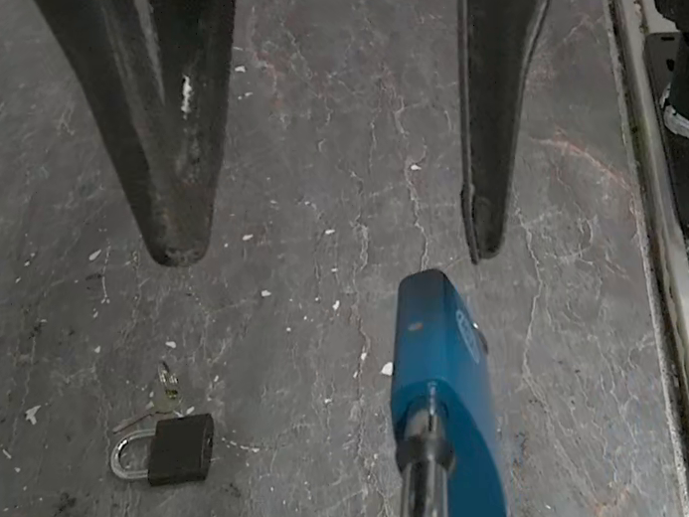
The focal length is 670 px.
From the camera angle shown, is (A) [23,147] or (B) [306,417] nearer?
(B) [306,417]

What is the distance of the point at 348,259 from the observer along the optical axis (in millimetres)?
436

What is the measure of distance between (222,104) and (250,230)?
32.5 centimetres

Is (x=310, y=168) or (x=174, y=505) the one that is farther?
(x=310, y=168)

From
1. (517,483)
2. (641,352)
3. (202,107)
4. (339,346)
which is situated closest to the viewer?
(202,107)

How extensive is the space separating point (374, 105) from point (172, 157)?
1.375 feet

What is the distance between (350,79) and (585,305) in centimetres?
28.3

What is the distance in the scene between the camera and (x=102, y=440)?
38.8cm

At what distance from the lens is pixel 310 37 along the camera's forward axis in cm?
61.2

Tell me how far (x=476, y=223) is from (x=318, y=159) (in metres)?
0.406

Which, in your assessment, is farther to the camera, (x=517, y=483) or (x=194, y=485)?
(x=194, y=485)

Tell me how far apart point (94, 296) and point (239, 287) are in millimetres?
95

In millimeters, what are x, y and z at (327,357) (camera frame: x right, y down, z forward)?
(-7, 52, 392)

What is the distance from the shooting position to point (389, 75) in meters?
0.557

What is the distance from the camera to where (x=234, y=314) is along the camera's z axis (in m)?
0.425

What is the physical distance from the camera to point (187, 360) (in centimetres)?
41.0

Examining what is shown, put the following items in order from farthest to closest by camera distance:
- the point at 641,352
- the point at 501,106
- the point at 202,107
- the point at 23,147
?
the point at 23,147 → the point at 641,352 → the point at 202,107 → the point at 501,106

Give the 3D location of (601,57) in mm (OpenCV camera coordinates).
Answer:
(213, -156, 525)

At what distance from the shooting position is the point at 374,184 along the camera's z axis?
47.6cm

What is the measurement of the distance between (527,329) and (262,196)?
21.2 centimetres

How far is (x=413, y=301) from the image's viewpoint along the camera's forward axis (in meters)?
0.126

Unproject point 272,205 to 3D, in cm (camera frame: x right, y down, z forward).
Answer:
(-4.8, -3.7, 48.1)

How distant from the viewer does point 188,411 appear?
38.9cm
